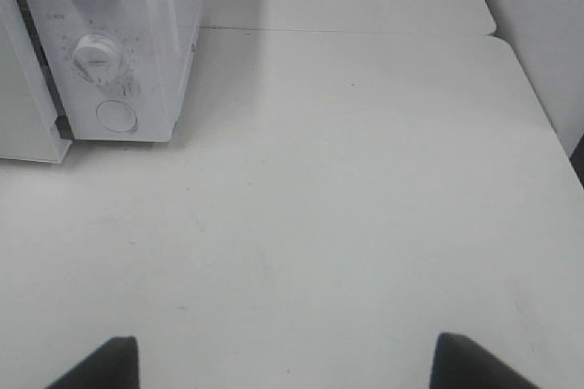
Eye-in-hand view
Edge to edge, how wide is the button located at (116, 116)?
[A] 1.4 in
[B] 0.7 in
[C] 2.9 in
[A] 1.4 in
